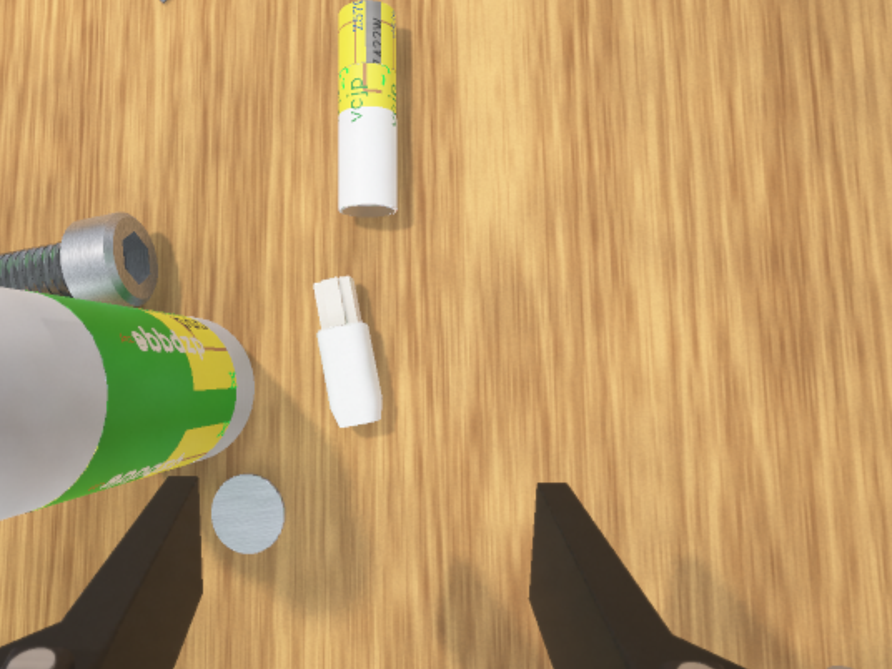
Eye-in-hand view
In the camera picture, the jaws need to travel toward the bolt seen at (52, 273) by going up.
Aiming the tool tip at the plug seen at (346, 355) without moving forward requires 6 millimeters left and 7 millimeters up.
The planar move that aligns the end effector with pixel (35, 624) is 113 millimeters left and 91 millimeters down.
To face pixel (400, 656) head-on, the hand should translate 10 millimeters right and 82 millimeters down.
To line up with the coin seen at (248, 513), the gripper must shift left.
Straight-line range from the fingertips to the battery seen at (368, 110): 131 millimeters.
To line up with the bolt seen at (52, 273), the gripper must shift left.
